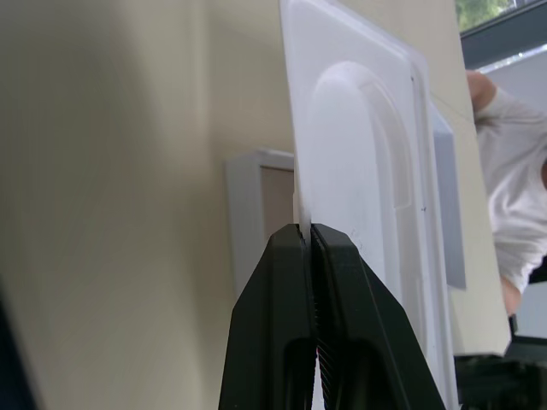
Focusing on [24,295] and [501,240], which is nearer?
[24,295]

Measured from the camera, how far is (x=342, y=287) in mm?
67

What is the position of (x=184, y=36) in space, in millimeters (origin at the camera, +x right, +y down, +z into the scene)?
(-39, -75, 146)

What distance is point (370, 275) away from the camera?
0.242ft

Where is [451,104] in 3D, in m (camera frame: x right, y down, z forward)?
(0.260, -0.150, 0.489)

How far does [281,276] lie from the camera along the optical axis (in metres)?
0.069

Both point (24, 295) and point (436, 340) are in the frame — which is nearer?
point (24, 295)

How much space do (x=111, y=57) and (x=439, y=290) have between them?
19.5cm

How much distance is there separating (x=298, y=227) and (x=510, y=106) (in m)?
1.062

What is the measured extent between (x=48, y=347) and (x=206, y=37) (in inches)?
5.41

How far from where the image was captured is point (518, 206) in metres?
0.872

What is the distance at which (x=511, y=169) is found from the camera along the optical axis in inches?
35.07

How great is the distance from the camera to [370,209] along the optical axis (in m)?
0.156

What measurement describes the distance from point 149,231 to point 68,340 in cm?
4.2

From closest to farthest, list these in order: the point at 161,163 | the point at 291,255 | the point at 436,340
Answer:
the point at 291,255
the point at 161,163
the point at 436,340

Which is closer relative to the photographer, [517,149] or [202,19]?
[202,19]

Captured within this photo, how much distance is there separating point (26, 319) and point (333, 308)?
3.38 inches

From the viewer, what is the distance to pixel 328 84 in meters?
0.141

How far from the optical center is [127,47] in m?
0.126

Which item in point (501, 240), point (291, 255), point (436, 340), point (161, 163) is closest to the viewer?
point (291, 255)

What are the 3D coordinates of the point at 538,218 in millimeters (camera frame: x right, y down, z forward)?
(688, 32, 863)

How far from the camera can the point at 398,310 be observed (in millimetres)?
67

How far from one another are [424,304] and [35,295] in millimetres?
164
